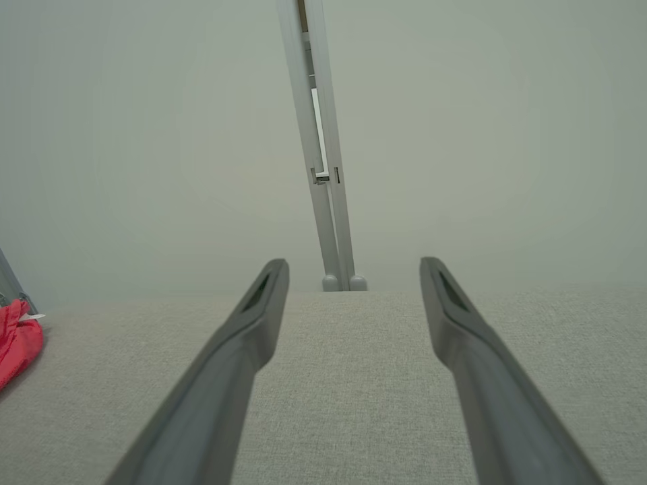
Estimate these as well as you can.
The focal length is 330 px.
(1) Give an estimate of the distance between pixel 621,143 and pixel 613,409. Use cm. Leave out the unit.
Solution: 55.7
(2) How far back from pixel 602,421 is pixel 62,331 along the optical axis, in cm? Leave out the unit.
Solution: 27.7
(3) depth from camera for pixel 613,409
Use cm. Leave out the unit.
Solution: 25.1
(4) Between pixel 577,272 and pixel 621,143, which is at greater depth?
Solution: pixel 577,272
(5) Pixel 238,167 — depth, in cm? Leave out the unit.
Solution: 76.7
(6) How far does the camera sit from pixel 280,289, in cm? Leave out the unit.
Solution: 10.1
